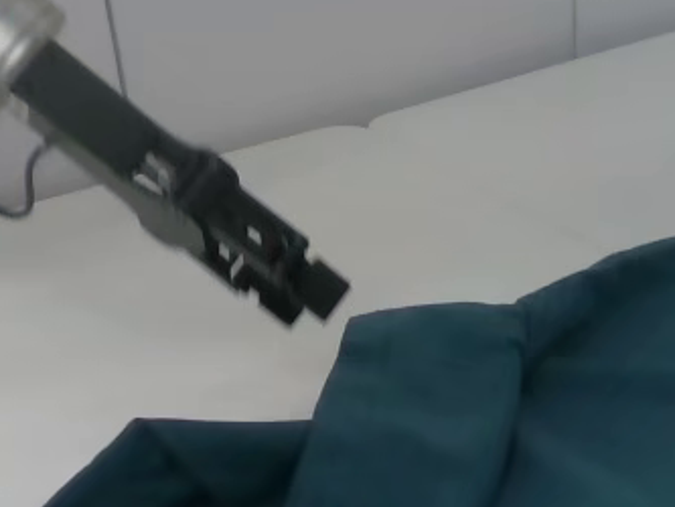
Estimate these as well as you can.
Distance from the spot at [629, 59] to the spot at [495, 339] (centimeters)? 51.5 centimeters
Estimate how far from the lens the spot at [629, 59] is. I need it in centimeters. 100.5 centimeters
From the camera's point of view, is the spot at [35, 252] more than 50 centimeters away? Yep
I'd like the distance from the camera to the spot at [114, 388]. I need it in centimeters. 60.1 centimeters
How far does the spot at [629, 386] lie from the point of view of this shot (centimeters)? 53.7 centimeters
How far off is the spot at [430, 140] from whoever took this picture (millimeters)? 879 millimeters
